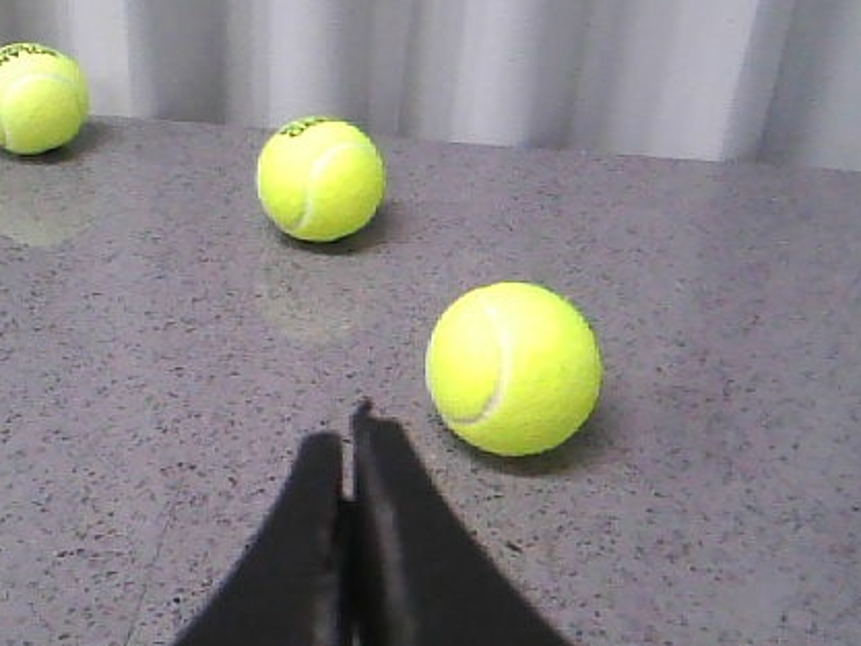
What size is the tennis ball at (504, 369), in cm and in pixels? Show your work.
True span ≈ 6.6 cm
Endpoints: (426, 369), (601, 369)
Span in pixels = 601 − 426 = 175 px
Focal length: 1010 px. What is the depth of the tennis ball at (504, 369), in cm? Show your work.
Depth = focal length × true span ÷ span in pixels = 1010 × 6.6 ÷ 175 = 38.1 cm
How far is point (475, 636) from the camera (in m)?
0.073
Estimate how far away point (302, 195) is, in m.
0.511
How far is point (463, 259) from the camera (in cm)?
53.9
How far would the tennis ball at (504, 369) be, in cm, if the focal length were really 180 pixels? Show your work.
Depth = focal length × true span ÷ span in pixels = 180 × 6.6 ÷ 175 = 6.8 cm
